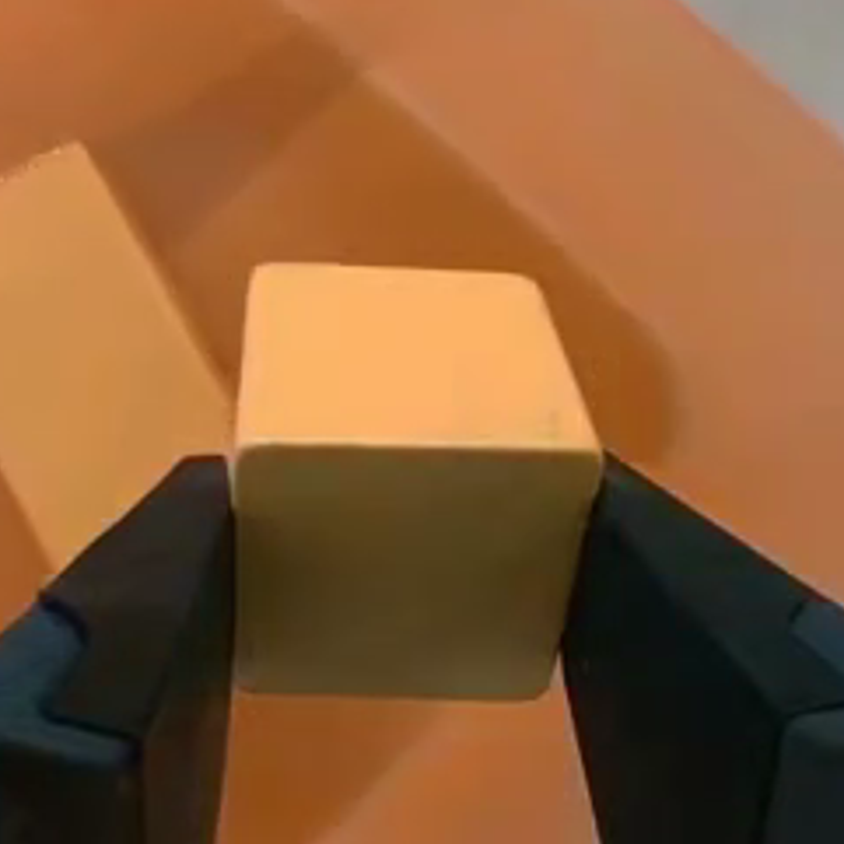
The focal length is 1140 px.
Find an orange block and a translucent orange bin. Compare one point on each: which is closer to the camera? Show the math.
Orange block: pixel (414, 436), depth ≈ 9.0 cm
Translucent orange bin: pixel (838, 281), depth ≈ 17.4 cm
Compare the depths: 9.0 < 17.4
Answer: orange block
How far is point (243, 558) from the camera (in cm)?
9.4
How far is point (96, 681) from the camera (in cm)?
6.5
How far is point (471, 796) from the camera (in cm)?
16.8
